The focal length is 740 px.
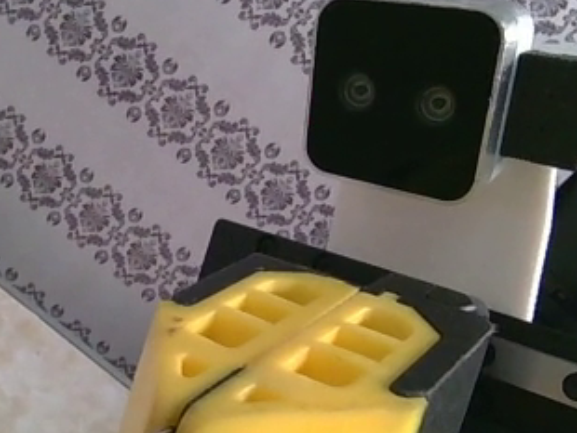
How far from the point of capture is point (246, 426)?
0.334 ft

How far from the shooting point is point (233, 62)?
654mm

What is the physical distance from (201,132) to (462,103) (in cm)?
52.4

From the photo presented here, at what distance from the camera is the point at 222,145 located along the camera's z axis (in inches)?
26.52

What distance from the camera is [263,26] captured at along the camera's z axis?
2.118 ft

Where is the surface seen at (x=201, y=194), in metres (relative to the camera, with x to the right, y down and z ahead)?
(-0.082, -0.021, 0.686)

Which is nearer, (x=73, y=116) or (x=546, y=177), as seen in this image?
(x=546, y=177)

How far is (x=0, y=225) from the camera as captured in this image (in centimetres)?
70.1

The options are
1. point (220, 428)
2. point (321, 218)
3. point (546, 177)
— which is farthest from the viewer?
point (321, 218)

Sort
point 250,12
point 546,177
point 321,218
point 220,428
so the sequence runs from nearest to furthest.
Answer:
point 220,428 → point 546,177 → point 250,12 → point 321,218

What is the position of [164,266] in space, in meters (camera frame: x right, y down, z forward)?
(-0.121, 0.049, 0.704)

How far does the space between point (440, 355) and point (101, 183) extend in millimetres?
596

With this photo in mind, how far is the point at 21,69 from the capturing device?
66.0 centimetres

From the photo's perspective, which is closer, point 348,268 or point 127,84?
point 348,268

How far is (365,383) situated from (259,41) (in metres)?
0.563

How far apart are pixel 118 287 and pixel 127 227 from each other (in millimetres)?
63

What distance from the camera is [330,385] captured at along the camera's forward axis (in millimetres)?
113

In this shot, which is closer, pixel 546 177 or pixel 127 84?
pixel 546 177

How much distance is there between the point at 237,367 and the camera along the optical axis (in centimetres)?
11.5

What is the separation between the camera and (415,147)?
0.169m

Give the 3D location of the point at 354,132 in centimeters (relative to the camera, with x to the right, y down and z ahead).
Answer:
(1.5, -1.9, 17.4)

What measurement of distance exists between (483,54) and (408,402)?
79 millimetres
